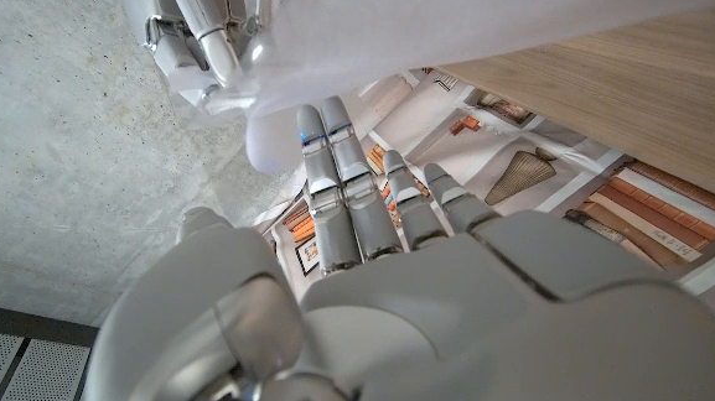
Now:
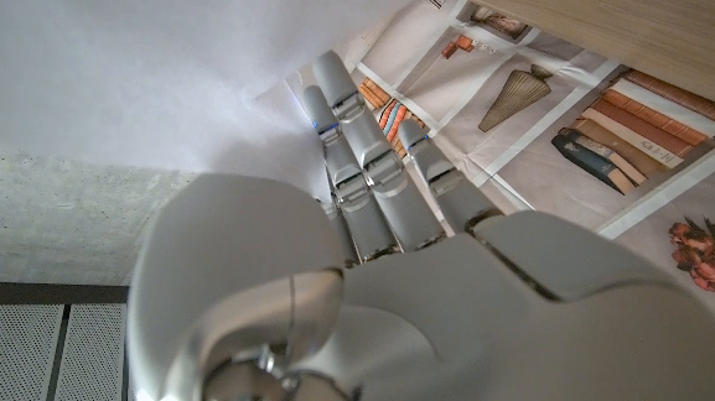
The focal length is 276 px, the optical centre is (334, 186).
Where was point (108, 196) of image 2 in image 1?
[105, 224]
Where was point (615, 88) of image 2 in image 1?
[620, 176]
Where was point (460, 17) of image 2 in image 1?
[467, 101]
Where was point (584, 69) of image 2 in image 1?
[588, 156]
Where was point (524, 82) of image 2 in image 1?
[529, 162]
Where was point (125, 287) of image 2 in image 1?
[95, 329]
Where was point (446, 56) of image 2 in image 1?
[454, 133]
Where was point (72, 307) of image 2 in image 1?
[31, 342]
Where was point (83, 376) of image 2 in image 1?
out of view
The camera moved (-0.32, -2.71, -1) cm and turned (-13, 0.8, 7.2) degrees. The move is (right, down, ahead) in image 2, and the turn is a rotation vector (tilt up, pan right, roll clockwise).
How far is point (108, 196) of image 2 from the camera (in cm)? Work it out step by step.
Same point in image 1: (105, 224)
Lens distortion: small
With the camera's turn undone = (105, 224) rotated by (13, -0.8, -7.2) degrees = (105, 190)
Disparity in y = 190 - 196 = -6 px, too small to triangulate
Depth by eye: about 93.5 cm
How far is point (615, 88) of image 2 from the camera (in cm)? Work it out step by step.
Same point in image 1: (620, 176)
Lens distortion: small, but non-square pixels can throw off triangulation
Depth by eye: about 42.5 cm
